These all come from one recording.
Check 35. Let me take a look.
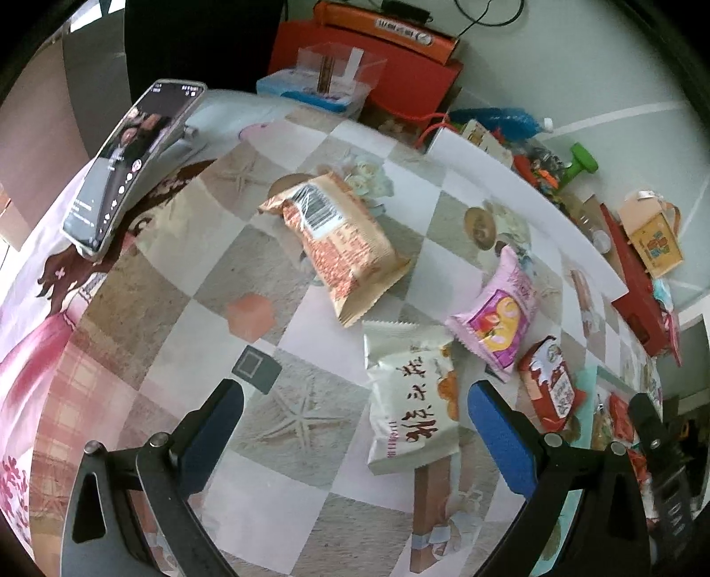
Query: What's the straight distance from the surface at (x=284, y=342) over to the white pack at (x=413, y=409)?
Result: About 0.082 meters
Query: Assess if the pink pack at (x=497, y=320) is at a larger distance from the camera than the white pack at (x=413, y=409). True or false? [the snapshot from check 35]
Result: True
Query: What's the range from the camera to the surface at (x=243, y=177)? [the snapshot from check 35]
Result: About 0.181 meters
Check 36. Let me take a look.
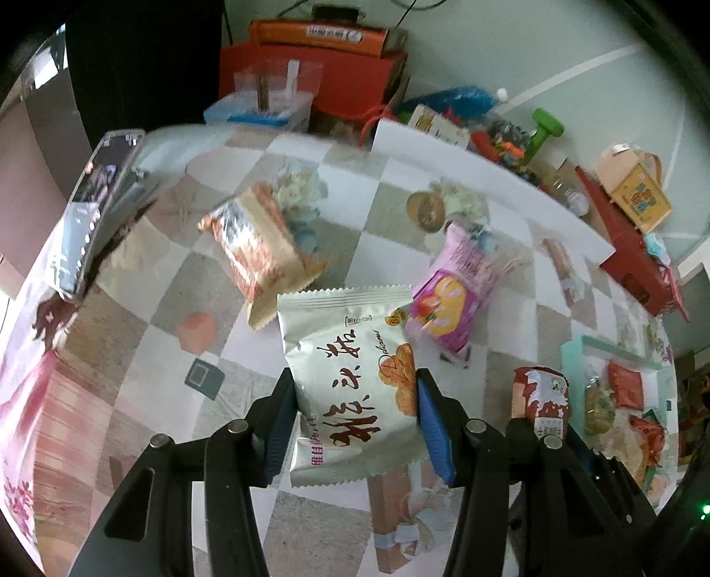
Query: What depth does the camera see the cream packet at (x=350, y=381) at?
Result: About 0.106 meters
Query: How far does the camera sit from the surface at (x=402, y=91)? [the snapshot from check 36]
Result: About 0.380 meters
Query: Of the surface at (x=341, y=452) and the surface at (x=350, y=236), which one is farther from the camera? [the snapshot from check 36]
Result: The surface at (x=350, y=236)
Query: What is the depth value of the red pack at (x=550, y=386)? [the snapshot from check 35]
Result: About 0.169 meters
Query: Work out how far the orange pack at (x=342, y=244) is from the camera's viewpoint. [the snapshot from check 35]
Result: About 0.151 meters
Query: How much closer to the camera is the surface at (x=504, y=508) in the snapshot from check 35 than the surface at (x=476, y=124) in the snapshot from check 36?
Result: 0.253 meters
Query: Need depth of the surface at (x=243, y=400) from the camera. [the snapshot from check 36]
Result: About 0.148 meters
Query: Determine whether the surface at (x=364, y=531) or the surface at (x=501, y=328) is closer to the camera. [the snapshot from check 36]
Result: The surface at (x=364, y=531)
